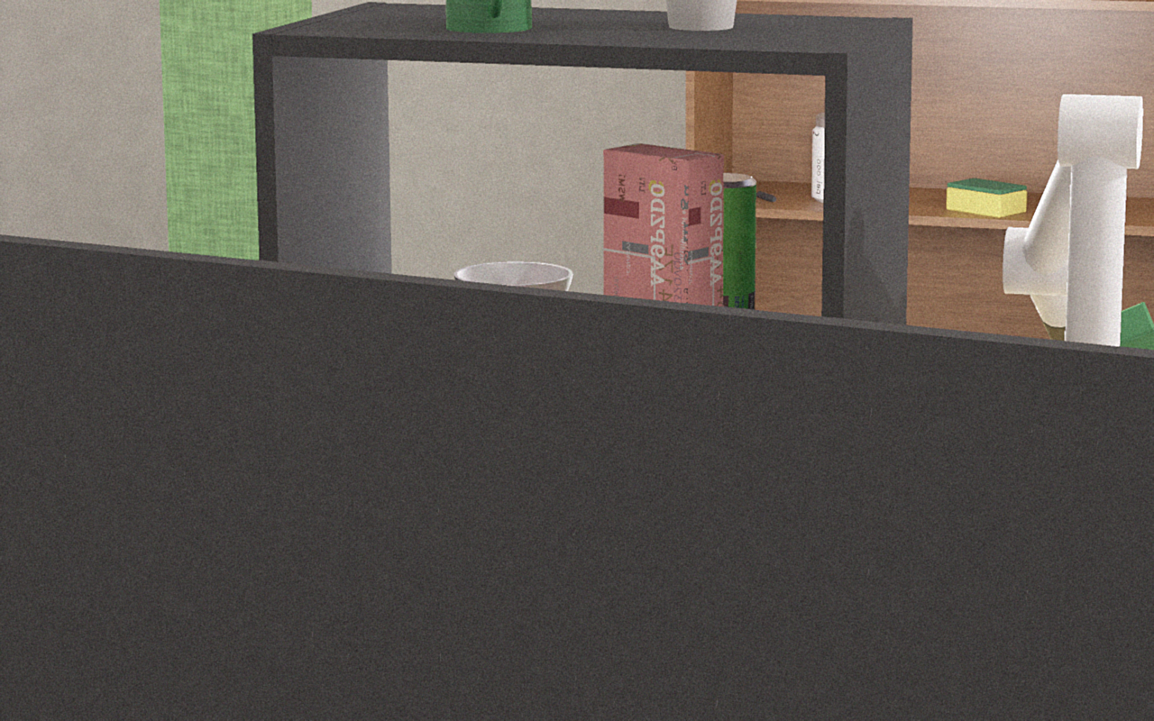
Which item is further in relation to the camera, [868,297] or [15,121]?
[15,121]

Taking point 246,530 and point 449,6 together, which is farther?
point 449,6

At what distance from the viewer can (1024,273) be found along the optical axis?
243.5 centimetres

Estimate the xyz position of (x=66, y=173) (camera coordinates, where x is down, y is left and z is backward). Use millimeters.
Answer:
(-371, 1012, -5679)

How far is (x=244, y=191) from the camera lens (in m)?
4.61

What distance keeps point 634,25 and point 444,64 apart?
3.02m

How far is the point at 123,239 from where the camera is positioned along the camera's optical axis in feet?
18.62

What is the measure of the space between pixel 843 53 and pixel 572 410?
52.6 centimetres

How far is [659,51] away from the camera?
2.26 m

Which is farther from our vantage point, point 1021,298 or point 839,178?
point 1021,298

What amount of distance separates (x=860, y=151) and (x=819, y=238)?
65.39 inches

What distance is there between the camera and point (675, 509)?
1.79 m

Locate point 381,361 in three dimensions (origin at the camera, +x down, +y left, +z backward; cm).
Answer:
(0.1, 12.7, -187.2)

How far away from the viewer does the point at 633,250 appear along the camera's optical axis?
234.6 cm

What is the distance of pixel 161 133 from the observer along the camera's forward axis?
5.60m

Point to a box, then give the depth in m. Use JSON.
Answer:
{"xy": [664, 223], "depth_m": 2.319}

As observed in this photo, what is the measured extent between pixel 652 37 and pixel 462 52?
155mm

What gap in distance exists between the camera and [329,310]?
74.13 inches
